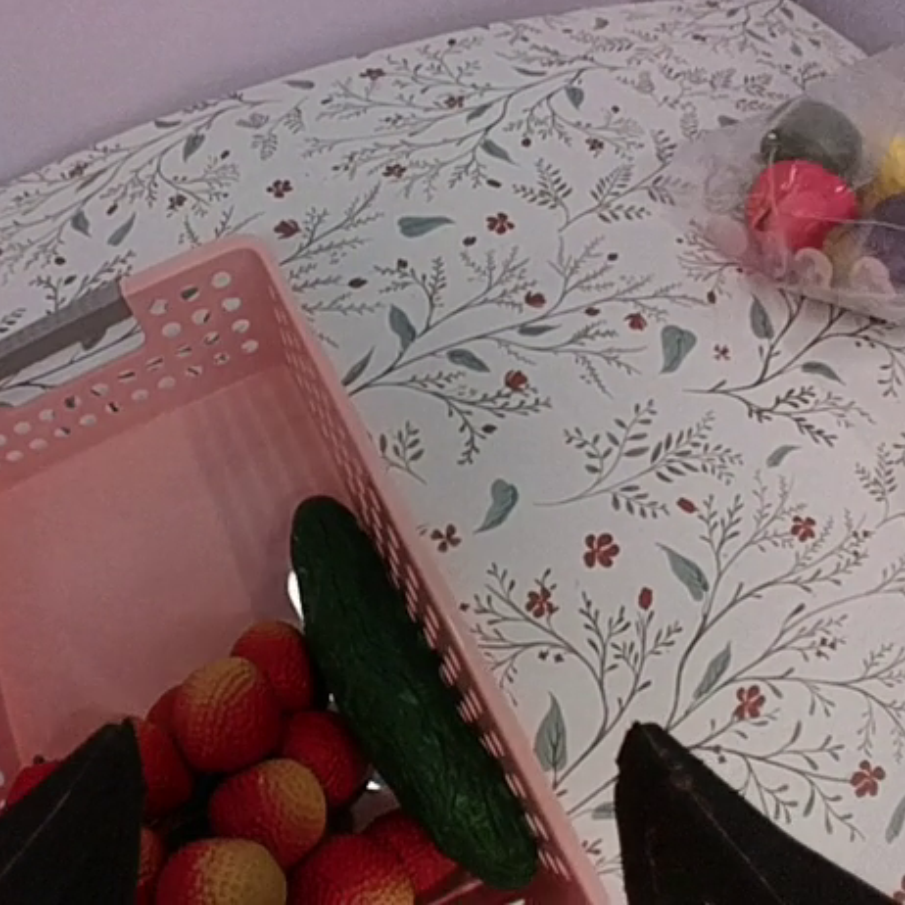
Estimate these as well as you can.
Prompt: For alignment with the food at (x=273, y=806), how much vertical motion in the tool frame does the gripper need, in m?
Response: 0.09m down

Prompt: How much more forward travel do the fingers need to be level with the food at (x=273, y=806), in m?
Response: 0.05m

Prompt: How far is the dark green cucumber at (x=377, y=661) beyond where the jaws currently end, along the gripper axis, in m?
Response: 0.10m

Prompt: Should the jaws be shifted right to match up with the food at (x=273, y=806)? Write 1 for yes and 0 for no.
Response: 0

Prompt: How far are you from the pink basket at (x=77, y=543)? Measure from the fingertips. I need it in m.
Response: 0.25m

